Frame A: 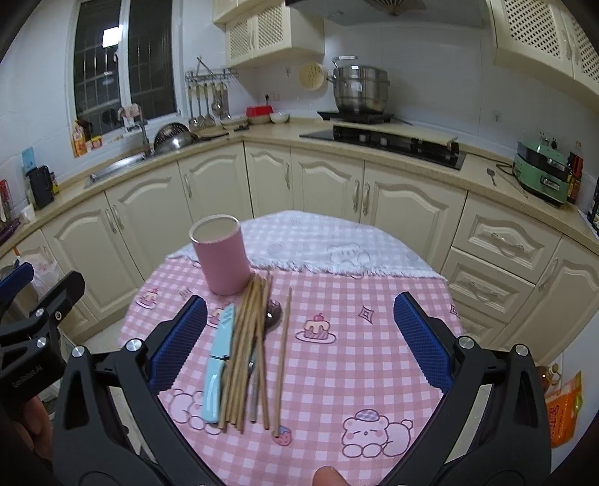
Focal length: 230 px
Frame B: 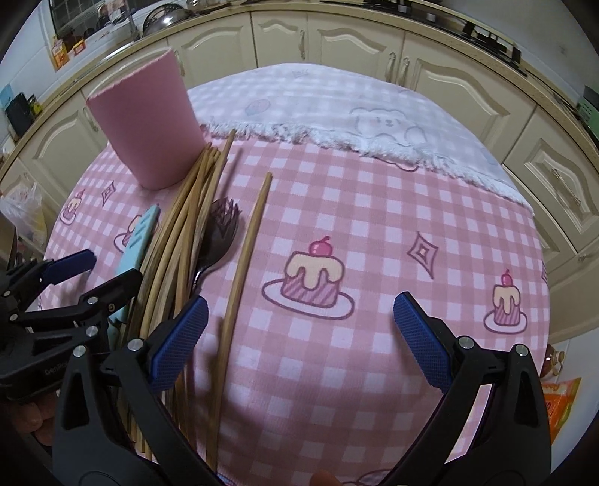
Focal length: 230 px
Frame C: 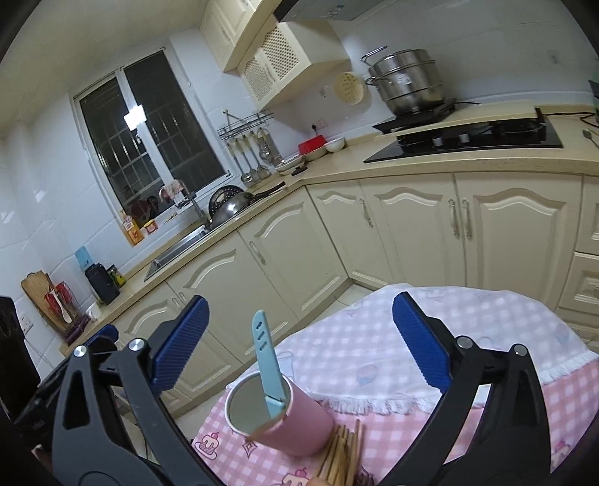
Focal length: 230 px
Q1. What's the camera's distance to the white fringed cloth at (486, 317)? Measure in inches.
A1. 8.6 inches

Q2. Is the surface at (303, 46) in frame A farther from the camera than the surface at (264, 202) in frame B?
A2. Yep

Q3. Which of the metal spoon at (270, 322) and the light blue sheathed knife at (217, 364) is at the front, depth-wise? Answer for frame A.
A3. The light blue sheathed knife

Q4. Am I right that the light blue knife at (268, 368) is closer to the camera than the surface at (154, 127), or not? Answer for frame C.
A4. Yep

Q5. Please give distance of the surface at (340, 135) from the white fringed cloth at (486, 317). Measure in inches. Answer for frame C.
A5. 62.9 inches

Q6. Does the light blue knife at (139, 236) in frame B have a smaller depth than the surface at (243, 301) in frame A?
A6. Yep

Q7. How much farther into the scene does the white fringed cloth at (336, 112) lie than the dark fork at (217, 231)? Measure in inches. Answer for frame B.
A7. 2.8 inches

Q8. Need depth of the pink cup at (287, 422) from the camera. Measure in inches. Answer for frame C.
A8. 5.9 inches

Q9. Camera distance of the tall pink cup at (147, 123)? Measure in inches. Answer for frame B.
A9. 5.1 inches

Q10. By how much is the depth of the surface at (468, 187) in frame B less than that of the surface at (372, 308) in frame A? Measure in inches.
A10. 6.3 inches

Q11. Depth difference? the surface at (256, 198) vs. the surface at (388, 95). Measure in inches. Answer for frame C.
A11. 18.7 inches

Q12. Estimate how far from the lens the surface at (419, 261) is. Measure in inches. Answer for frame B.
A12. 5.6 inches

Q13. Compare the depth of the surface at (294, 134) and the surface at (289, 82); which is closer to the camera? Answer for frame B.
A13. The surface at (294, 134)

